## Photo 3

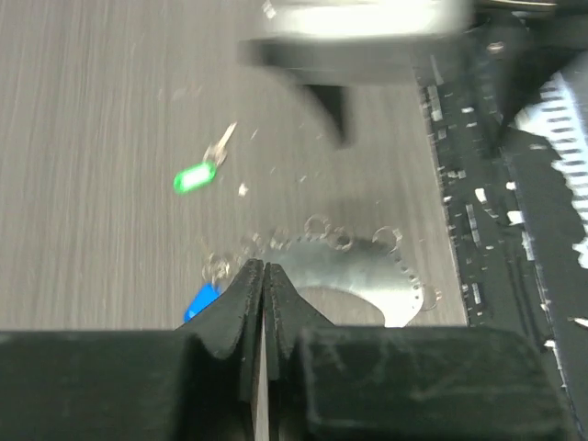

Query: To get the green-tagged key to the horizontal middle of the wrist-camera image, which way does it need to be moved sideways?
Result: right
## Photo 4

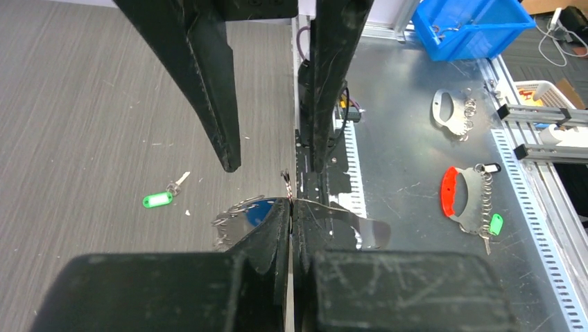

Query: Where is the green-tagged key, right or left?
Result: left
